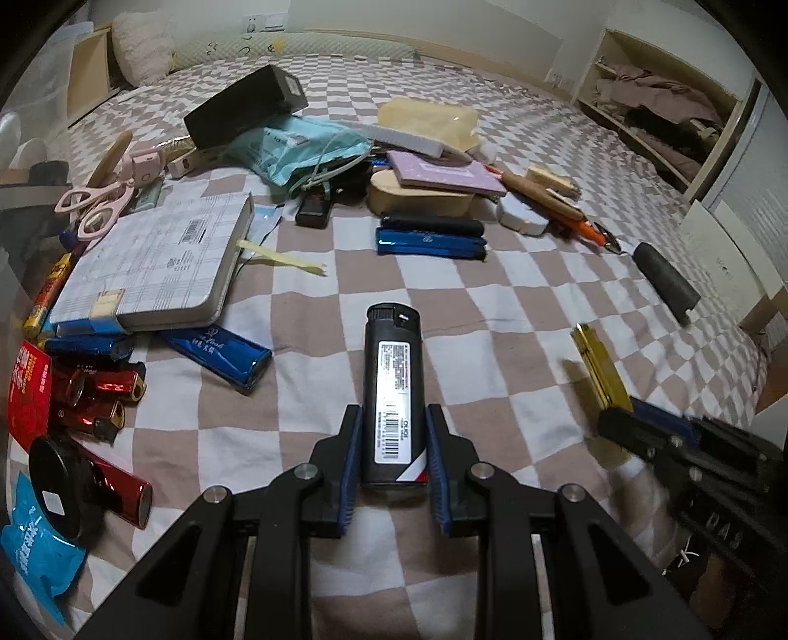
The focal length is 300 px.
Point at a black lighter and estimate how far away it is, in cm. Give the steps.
Position in the image: (393, 389)
Opposite edges: (363, 395), (424, 395)
Span in pixels = 424 - 363 = 61 px
Real span ≈ 2.4 cm
Depth = focal length · real span / span in pixels = 300 · 2.4 / 61 = 11.8 cm
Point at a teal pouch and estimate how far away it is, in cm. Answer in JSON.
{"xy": [301, 148], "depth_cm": 20.0}
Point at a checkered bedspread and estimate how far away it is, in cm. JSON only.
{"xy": [493, 305], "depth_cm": 18.4}
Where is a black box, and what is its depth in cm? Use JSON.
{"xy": [246, 106], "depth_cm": 18.6}
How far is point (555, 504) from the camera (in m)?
0.064
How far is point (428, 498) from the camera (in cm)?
11.2
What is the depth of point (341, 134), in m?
0.218
